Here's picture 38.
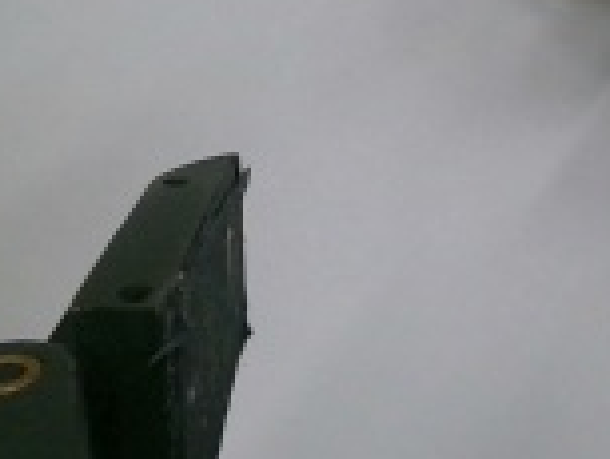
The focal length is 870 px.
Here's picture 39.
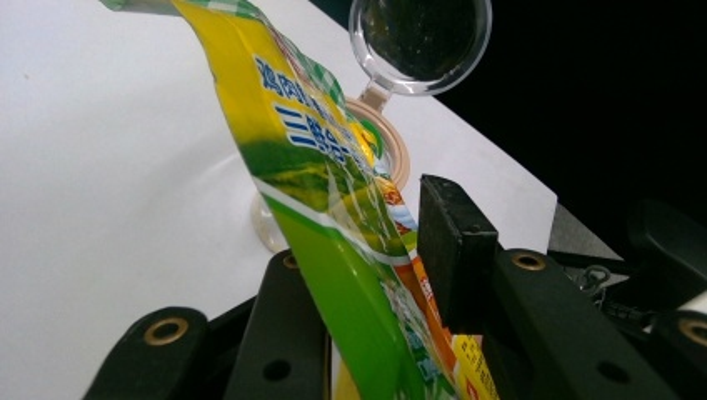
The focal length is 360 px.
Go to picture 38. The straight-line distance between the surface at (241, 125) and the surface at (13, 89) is 58 mm.
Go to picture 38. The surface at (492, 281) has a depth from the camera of 240 mm.
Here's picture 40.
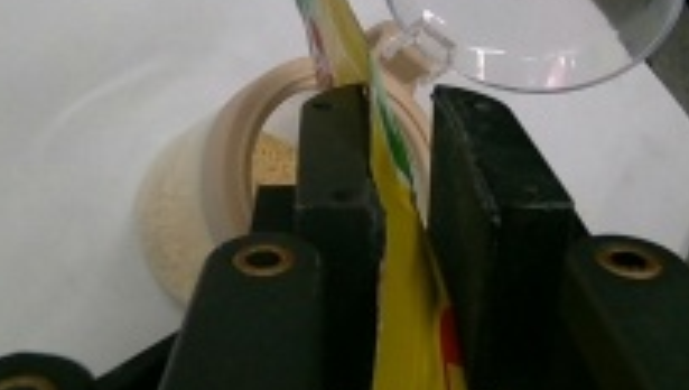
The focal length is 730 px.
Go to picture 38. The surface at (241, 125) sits 236 mm from the camera.
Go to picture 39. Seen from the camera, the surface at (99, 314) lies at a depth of 200 mm.
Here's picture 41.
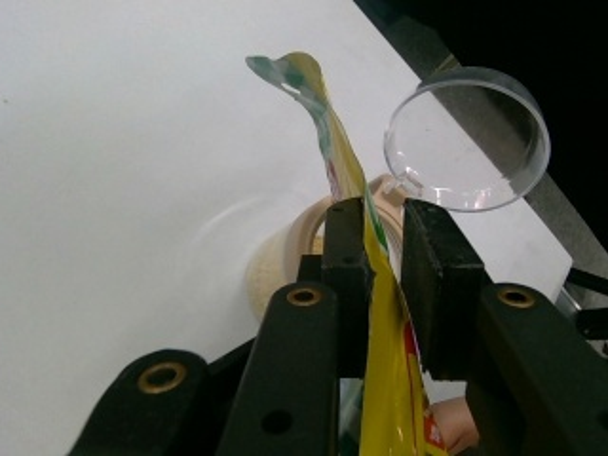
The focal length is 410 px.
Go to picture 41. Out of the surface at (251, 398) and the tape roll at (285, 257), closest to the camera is the surface at (251, 398).
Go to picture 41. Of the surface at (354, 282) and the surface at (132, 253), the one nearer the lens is the surface at (354, 282).
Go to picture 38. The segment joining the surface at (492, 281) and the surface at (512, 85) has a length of 68 mm.
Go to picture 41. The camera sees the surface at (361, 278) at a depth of 81 mm.
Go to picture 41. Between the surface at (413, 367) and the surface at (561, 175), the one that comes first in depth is the surface at (413, 367).
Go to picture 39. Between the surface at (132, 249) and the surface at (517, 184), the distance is 388 mm.
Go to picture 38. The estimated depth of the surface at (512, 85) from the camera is 270 mm.
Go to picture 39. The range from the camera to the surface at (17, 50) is 258 mm.
